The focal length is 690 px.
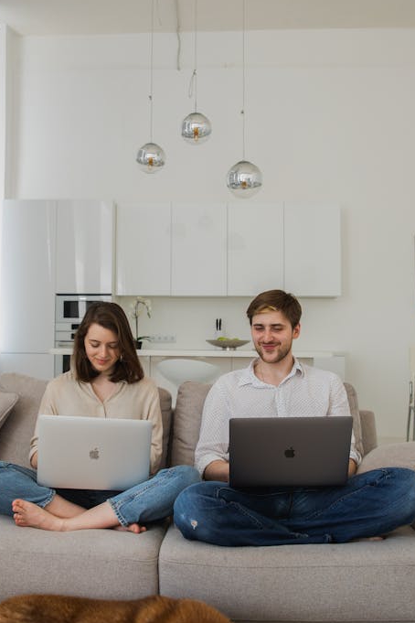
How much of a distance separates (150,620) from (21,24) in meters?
6.25

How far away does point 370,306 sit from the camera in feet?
21.7

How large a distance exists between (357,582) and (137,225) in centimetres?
487

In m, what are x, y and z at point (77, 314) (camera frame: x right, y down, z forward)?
(-1.17, 0.02, 6.13)

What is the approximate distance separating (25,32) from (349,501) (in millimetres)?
6103

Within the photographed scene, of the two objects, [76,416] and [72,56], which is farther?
[72,56]

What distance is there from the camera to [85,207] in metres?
6.21

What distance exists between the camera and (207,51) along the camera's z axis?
6744 millimetres

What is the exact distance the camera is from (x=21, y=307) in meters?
6.18

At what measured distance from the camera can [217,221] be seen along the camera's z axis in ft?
20.9

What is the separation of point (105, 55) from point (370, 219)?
302 centimetres

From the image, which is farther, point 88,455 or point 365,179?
point 365,179

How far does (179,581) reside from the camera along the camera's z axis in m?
1.86

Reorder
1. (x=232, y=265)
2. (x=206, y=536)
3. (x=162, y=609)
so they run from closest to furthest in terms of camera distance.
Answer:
(x=162, y=609) < (x=206, y=536) < (x=232, y=265)

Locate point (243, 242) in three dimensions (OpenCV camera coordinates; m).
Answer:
(0.32, -0.62, 6.35)

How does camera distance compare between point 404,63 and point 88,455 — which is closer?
point 88,455

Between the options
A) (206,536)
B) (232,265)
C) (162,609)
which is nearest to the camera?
(162,609)

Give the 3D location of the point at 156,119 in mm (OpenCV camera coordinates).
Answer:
(-497, -1861, 6740)

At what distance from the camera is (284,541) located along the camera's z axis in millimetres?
1997

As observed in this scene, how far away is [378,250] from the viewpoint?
6630mm

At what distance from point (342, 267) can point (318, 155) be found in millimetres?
1101

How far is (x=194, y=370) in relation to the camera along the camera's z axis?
16.0 ft

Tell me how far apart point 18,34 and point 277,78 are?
2565 millimetres
